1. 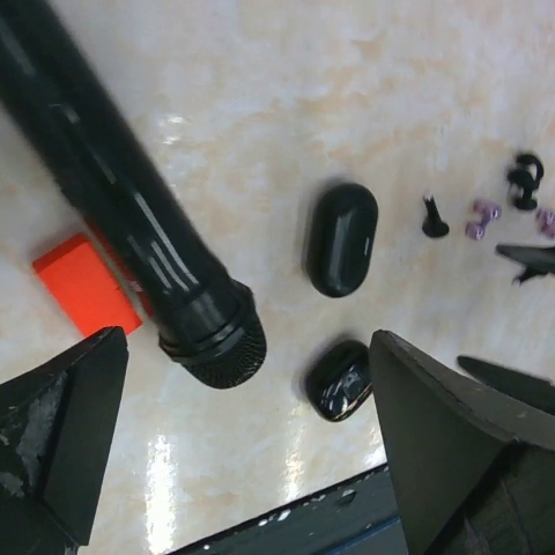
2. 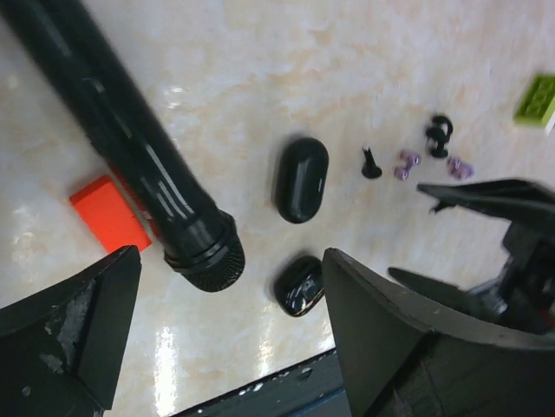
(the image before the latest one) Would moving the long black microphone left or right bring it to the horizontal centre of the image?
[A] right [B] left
A
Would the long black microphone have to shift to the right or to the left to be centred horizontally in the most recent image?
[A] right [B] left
A
